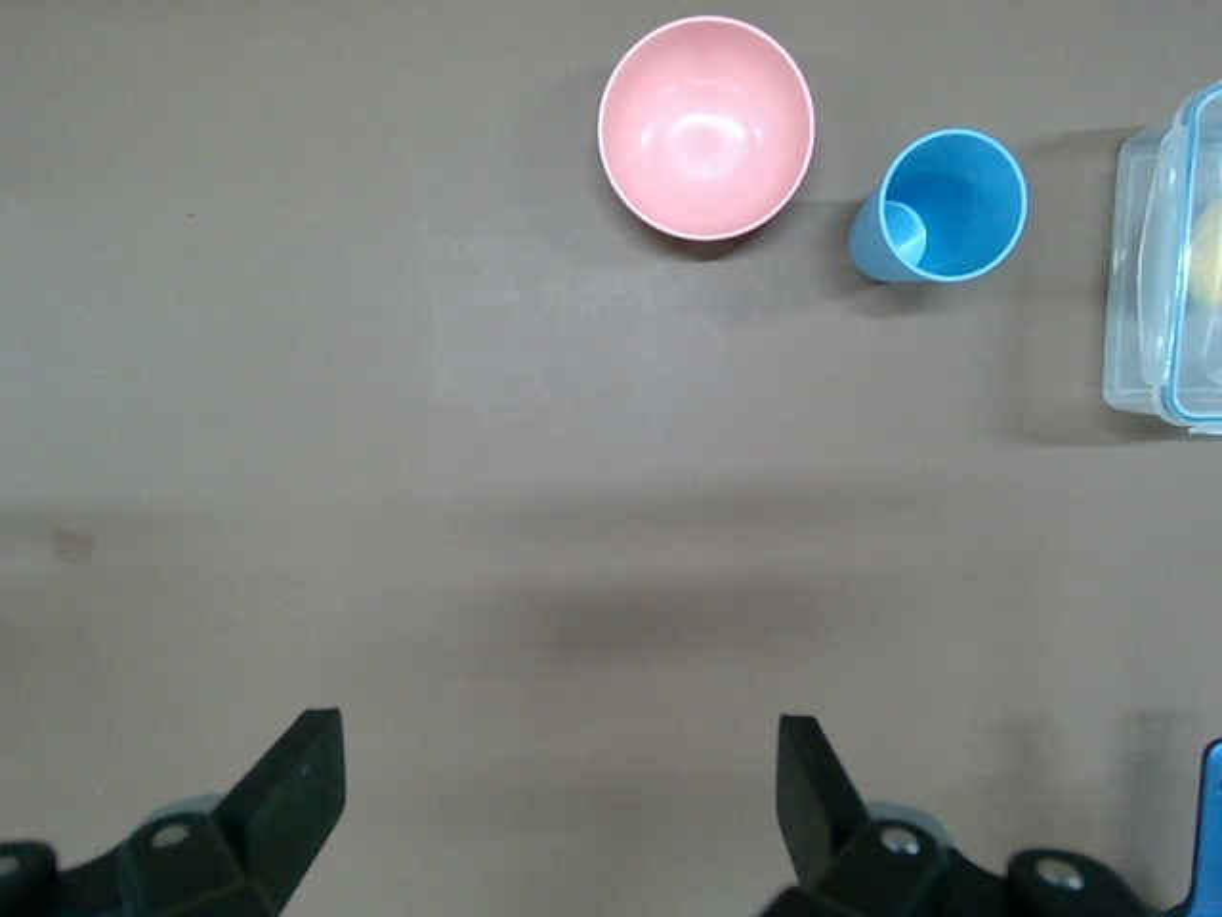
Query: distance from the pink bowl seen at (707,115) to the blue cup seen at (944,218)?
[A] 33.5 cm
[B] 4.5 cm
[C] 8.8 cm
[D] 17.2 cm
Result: [D] 17.2 cm
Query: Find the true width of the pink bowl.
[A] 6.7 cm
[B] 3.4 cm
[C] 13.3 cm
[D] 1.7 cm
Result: [C] 13.3 cm
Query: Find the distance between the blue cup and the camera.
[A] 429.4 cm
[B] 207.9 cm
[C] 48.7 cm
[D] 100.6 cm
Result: [C] 48.7 cm
